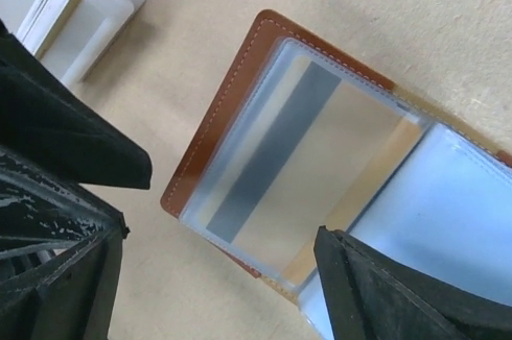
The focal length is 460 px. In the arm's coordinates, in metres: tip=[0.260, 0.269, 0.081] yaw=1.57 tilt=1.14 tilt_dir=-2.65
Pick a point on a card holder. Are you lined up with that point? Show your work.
Card holder: at (323, 149)
Spot straight below the gripper: (298, 213)
Error right in the image ≈ 0.013 m
Error up in the image ≈ 0.024 m
Image right, in the arm's axes = (cos(yaw), sin(yaw)) = (cos(1.57), sin(1.57)) = (0.001, 1.000)
Image up, in the arm's axes = (-sin(yaw), cos(yaw)) = (-1.000, 0.001)
Move = error right × image right + error up × image up = 0.013 × (0.001, 1.000) + 0.024 × (-1.000, 0.001) = (-0.024, 0.013) m
New position = tip + move = (0.260, 0.269) + (-0.024, 0.013) = (0.236, 0.282) m
Length of the move = √((-0.024)² + 0.013²) = 0.027 m
Lined up (within 0.02 m)? 0.027 ≥ 0.02, so no
